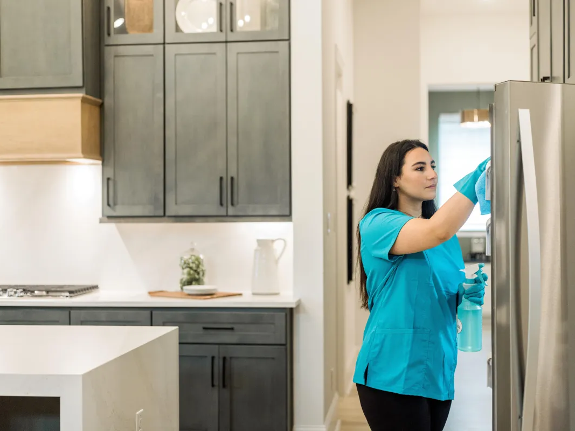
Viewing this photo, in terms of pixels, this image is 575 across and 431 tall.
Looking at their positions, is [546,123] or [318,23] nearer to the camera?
[546,123]

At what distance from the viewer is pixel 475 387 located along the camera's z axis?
5.01 m

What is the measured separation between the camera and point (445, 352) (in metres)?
2.00

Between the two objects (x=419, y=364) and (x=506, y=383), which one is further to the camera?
(x=419, y=364)

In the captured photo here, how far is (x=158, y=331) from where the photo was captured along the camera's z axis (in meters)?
2.29

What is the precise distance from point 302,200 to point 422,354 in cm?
169

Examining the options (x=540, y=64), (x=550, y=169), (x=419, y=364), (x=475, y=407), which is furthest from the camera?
(x=475, y=407)

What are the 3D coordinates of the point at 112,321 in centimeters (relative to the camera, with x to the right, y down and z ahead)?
(-93, 56, 350)

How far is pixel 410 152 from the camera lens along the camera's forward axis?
2115 millimetres

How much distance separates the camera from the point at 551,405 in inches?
58.5

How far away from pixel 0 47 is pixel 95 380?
107 inches

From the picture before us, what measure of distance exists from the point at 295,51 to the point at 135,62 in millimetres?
931

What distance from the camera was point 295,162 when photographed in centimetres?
354

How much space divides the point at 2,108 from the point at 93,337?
6.67 feet

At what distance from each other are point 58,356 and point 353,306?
4.16 metres

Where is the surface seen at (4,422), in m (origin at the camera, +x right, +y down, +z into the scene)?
(-0.84, 0.61, 1.94)

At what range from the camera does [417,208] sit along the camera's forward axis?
7.11ft

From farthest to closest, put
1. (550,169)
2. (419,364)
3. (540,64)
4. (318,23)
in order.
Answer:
(318,23), (540,64), (419,364), (550,169)

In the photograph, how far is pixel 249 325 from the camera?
3.39 meters

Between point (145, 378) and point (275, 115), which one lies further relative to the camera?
point (275, 115)

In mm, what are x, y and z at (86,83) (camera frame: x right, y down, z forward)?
(-1108, -726, 3620)

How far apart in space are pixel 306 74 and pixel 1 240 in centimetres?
222

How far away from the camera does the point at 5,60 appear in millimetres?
3714
